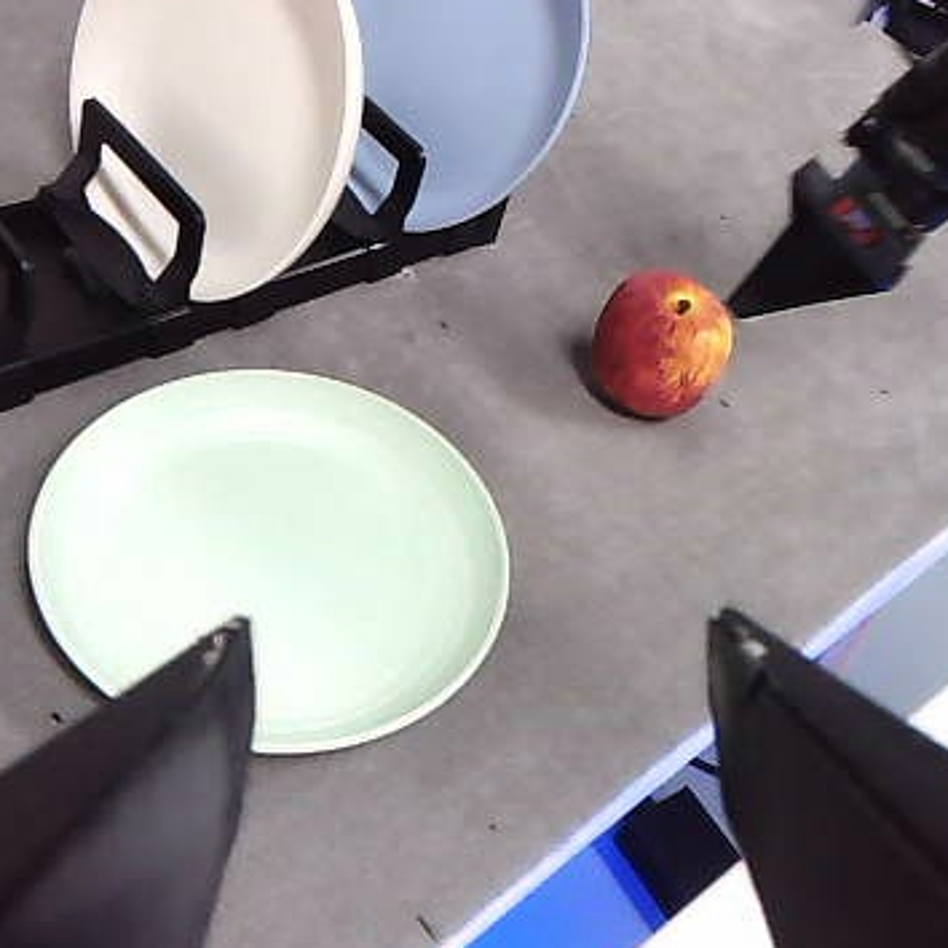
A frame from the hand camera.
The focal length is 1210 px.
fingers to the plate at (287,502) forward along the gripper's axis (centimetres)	38.7
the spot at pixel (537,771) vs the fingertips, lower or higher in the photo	lower
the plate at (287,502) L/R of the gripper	left
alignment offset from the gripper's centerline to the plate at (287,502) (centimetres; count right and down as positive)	(-8.9, 16.1)
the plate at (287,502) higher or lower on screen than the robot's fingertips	higher
